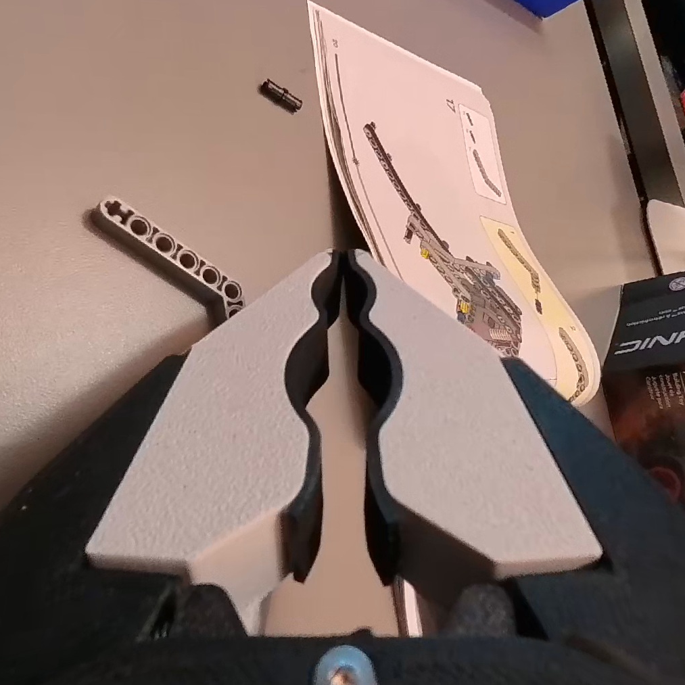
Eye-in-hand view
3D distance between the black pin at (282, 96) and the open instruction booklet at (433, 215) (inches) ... 3
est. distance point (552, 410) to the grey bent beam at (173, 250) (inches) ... 4
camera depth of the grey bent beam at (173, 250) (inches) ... 6
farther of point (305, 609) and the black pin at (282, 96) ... black pin at (282, 96)
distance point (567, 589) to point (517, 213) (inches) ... 11
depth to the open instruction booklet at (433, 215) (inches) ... 9
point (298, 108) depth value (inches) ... 8
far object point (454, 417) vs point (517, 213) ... point (517, 213)
